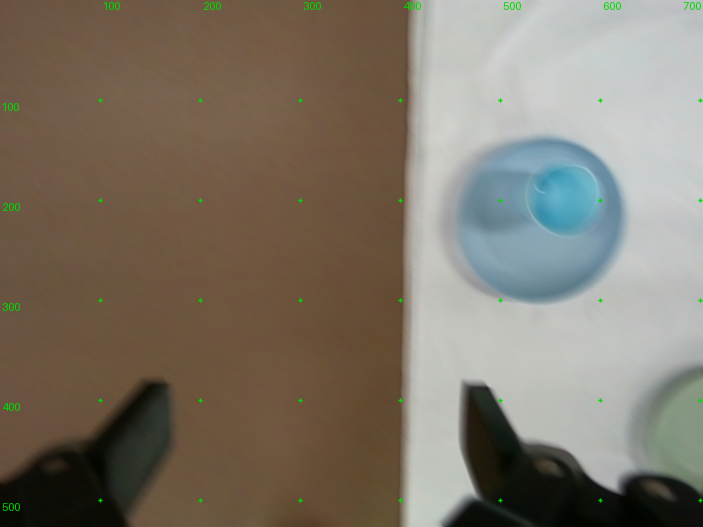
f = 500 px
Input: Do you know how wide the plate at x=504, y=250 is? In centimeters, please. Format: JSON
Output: {"answer_cm": 20.1}
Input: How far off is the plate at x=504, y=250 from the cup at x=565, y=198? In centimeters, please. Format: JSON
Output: {"answer_cm": 9.3}
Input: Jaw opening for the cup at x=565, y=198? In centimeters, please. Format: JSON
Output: {"answer_cm": 9.6}
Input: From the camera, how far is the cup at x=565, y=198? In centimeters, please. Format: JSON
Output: {"answer_cm": 58.3}
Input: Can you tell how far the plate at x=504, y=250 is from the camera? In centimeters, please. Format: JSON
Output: {"answer_cm": 61.0}
